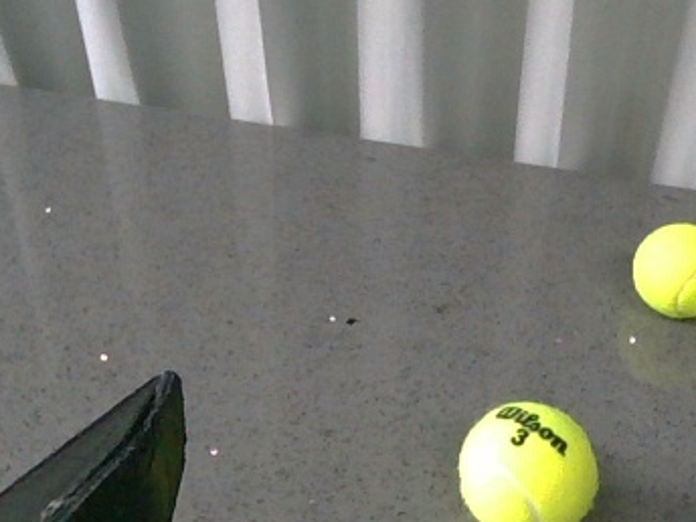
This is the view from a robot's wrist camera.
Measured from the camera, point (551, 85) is 0.697 meters away.
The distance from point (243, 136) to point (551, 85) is 0.308 meters.
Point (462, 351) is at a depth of 0.525 meters.
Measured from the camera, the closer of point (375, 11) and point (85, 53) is point (375, 11).
